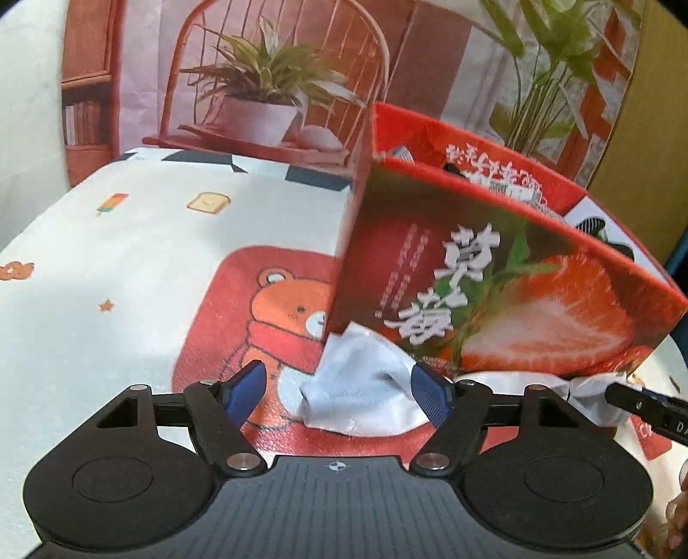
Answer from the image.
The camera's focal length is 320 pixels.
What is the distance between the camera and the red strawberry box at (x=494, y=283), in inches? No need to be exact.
~6 inches
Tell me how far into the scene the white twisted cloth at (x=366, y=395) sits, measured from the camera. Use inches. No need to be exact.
~6 inches
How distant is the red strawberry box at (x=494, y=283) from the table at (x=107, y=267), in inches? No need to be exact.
~11 inches
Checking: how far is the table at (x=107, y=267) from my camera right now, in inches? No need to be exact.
~8 inches
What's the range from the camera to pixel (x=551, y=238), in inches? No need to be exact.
~5 inches
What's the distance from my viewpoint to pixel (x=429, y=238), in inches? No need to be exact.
~6 inches
